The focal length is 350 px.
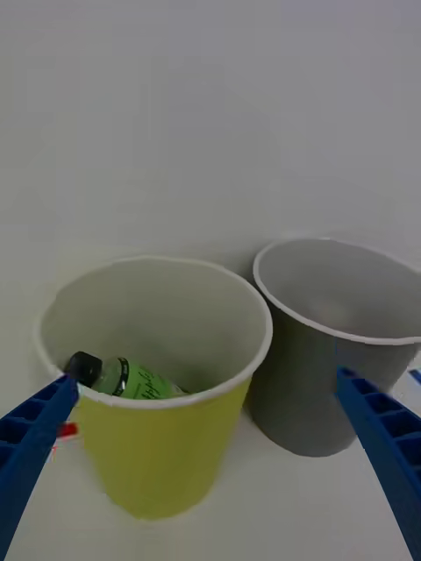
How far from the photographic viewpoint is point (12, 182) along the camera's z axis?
12.60 inches

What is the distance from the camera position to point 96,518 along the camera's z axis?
1.225 ft

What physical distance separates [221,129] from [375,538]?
0.47 meters

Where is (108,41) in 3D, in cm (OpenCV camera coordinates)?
(-8.8, -20.9, 29.7)

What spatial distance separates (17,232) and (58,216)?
43 mm

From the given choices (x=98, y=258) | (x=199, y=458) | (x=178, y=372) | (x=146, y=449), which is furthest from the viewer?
(x=178, y=372)

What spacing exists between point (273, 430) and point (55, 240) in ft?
1.17

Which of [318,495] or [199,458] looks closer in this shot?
[199,458]

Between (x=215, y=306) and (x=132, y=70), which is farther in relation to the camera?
(x=215, y=306)

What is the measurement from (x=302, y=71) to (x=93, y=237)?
0.28m

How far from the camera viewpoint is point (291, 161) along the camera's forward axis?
15.94 inches

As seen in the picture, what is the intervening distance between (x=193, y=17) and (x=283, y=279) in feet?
0.99

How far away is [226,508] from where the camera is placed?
39.1cm

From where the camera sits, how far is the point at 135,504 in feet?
1.17

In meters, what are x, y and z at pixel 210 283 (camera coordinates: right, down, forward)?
(0.001, 0.001, 0.391)

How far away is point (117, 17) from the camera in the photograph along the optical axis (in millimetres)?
292

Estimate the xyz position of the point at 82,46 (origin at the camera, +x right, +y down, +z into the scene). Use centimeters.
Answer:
(-10.9, -20.2, 29.2)

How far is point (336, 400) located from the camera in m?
0.37

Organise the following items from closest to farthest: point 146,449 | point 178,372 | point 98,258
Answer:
point 146,449, point 98,258, point 178,372

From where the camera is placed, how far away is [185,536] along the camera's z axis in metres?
0.36

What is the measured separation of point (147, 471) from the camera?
302 mm

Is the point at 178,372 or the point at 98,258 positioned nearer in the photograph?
the point at 98,258

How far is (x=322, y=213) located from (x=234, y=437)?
32.5 centimetres
